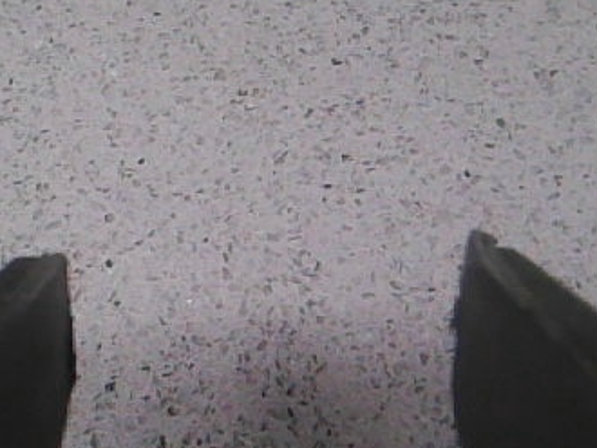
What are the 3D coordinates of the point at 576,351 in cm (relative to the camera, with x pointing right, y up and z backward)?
(2.6, -1.2, -8.9)

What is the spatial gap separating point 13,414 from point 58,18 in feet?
0.665

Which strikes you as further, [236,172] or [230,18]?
[230,18]

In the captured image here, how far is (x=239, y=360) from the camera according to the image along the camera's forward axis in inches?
9.29

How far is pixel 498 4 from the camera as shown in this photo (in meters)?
0.285

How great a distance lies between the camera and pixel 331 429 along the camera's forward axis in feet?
0.757

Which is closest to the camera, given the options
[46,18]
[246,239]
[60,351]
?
[60,351]

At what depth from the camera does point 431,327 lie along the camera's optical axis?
0.242 metres

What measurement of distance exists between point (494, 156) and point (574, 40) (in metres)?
0.052

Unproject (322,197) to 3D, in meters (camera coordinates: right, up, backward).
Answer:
(0.007, 0.008, -0.255)

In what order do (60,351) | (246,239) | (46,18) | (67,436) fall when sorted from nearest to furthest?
(60,351), (67,436), (246,239), (46,18)

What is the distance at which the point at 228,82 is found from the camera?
26.9cm

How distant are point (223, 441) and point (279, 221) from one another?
60mm

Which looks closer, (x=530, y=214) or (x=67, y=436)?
(x=67, y=436)

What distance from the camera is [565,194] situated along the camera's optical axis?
259mm

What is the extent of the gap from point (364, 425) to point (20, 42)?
6.06 inches

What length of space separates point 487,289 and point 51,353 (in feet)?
0.175

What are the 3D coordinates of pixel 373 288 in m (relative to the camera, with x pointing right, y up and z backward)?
(0.020, -0.017, -0.245)

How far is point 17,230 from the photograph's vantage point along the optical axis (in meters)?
0.247

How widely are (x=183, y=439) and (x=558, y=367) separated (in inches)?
5.97

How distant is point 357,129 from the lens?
264 mm

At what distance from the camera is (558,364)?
9.2cm

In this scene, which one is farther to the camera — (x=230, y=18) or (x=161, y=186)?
(x=230, y=18)
